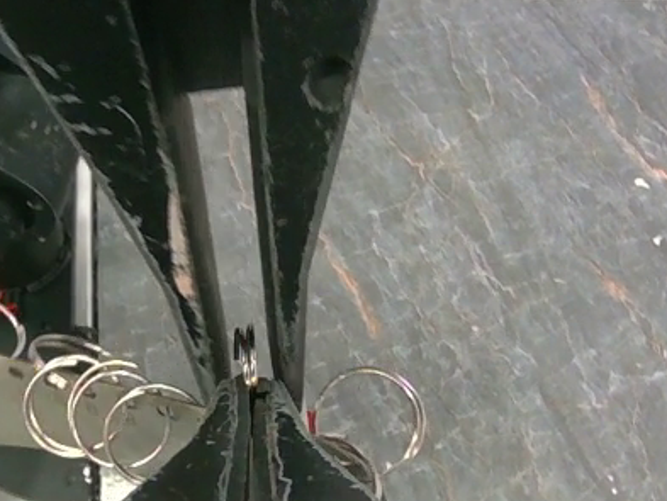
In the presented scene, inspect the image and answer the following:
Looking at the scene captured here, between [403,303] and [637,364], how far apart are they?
0.497 ft

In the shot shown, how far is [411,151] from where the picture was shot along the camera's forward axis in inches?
20.66

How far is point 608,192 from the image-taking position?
1.768 feet

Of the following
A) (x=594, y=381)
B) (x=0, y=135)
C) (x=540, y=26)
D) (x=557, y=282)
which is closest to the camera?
(x=0, y=135)

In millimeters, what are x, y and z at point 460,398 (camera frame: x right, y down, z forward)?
(74, 88, 438)

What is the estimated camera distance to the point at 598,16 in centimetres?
63.2

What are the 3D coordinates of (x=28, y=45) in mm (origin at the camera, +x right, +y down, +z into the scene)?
(-44, -30, 105)

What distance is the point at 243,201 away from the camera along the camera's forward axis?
0.478m

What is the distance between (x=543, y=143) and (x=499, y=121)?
0.035 meters

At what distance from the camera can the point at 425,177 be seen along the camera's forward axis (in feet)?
1.692

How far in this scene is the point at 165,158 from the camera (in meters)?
0.124

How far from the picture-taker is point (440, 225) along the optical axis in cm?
49.8

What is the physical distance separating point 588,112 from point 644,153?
50mm

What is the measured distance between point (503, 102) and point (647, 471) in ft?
0.903

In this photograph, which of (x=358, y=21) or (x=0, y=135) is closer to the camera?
(x=358, y=21)

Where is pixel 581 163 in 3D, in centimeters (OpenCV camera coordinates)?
(17.5, -6.0, 54.9)

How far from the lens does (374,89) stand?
0.548m

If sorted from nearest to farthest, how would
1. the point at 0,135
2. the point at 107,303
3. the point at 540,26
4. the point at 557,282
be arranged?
the point at 0,135
the point at 107,303
the point at 557,282
the point at 540,26

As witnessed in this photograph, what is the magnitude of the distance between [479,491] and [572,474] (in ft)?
0.192

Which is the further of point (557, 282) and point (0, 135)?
point (557, 282)

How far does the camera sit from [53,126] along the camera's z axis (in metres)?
0.326

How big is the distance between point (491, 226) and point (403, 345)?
112 millimetres

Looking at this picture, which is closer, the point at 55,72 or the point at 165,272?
the point at 55,72
